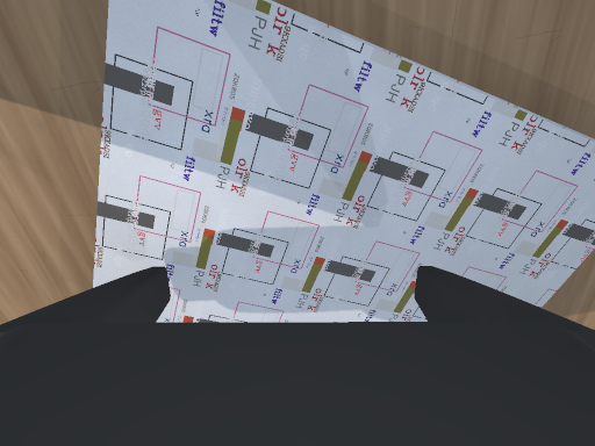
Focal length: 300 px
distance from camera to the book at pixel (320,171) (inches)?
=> 4.7 in.
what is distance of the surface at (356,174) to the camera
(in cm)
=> 12.1 cm.
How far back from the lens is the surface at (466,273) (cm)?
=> 14.8 cm.
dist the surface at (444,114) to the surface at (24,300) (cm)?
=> 21.4 cm.
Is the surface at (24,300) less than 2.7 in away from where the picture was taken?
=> No.
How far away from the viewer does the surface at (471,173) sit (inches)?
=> 4.9 in.
